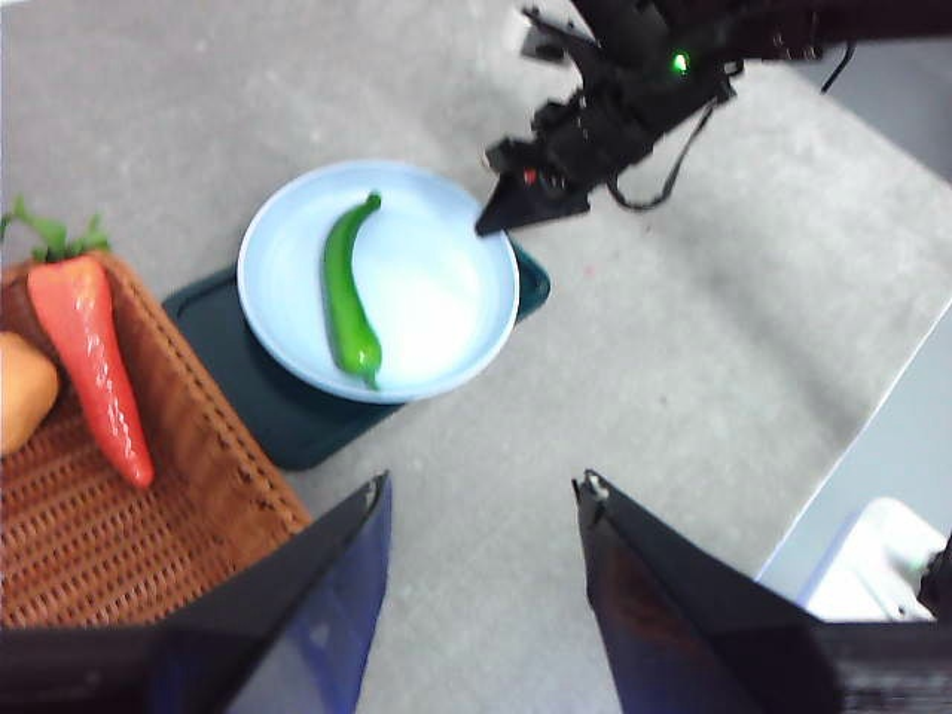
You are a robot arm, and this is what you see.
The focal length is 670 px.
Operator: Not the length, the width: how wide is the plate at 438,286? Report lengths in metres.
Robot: 0.205 metres
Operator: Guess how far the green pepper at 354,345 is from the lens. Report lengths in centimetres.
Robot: 46.4 centimetres
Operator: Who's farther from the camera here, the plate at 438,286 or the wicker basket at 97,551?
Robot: the plate
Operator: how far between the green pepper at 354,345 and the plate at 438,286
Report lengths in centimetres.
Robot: 10.3 centimetres
